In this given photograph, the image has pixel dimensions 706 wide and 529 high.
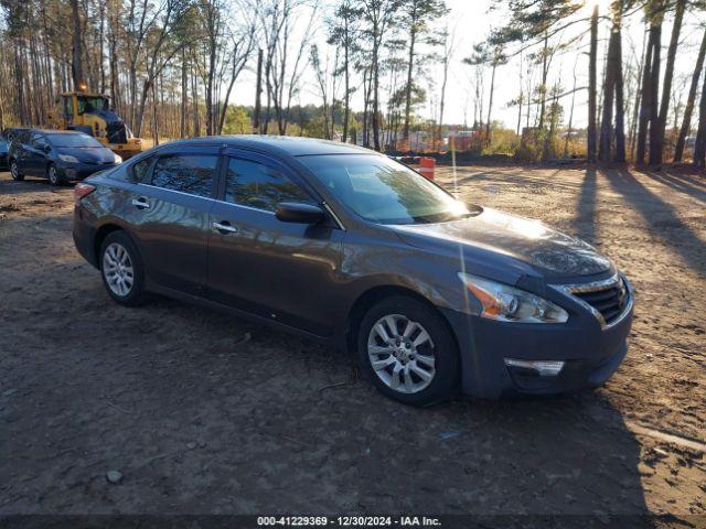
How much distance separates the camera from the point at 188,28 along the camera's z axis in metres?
37.1

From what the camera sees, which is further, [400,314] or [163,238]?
[163,238]

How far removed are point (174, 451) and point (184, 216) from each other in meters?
2.13

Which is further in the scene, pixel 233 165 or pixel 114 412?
pixel 233 165

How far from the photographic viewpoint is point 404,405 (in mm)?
3447

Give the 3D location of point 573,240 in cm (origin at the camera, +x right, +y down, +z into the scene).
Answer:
(156, -17, 385)

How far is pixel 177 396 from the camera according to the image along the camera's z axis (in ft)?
11.6

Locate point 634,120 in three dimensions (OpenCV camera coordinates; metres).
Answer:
(22.79, -11.64, 43.88)

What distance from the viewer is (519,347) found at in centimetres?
301

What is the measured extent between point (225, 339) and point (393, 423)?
5.95ft

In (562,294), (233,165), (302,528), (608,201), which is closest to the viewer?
(302,528)

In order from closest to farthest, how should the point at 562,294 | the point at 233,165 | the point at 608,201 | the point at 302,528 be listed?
the point at 302,528 < the point at 562,294 < the point at 233,165 < the point at 608,201

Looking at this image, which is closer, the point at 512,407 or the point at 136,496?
the point at 136,496

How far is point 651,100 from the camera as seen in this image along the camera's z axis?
2438cm

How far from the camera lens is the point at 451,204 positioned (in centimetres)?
448

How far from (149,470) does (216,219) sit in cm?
204

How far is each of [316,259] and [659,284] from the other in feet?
15.5

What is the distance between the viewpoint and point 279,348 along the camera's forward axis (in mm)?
4332

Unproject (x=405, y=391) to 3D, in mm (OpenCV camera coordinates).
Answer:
(331, 804, 3426)

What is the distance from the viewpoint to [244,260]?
4074 mm

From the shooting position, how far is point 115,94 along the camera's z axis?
146 feet

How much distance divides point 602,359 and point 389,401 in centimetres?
132

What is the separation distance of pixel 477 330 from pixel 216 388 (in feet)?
5.83
